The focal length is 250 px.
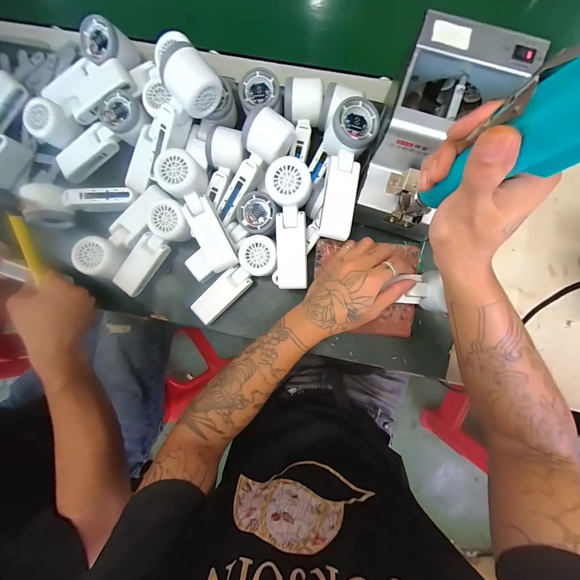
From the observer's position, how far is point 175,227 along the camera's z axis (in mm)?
349

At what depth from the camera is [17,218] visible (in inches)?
13.61

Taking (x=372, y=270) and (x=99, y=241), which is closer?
(x=372, y=270)

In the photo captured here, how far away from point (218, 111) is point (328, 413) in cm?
52.9

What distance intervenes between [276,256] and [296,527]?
301 millimetres

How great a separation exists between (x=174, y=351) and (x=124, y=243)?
0.766 m

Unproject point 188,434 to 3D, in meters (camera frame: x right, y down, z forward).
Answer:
(-0.131, 0.187, 0.317)

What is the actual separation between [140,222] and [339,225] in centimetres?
31.0

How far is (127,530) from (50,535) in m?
0.215

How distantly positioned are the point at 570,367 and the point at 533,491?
258 millimetres

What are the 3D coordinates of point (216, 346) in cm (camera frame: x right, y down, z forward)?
(-33.4, 25.6, 111.5)

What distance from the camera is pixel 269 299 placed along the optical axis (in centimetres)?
40.3

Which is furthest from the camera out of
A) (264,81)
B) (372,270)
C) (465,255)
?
(264,81)

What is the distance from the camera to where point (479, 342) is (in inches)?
10.10

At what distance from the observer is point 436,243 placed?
0.723 feet

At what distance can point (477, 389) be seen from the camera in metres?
0.285

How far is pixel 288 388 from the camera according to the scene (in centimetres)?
51.5

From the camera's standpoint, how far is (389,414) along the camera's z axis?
1.760 feet

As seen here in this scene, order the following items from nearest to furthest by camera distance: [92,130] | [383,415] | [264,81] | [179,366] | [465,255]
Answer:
1. [465,255]
2. [264,81]
3. [92,130]
4. [383,415]
5. [179,366]

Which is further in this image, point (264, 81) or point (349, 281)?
point (264, 81)

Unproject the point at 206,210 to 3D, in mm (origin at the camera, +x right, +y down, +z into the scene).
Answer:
(-115, -109, 337)

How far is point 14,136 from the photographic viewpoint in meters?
0.405

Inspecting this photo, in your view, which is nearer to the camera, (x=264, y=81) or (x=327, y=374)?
(x=264, y=81)
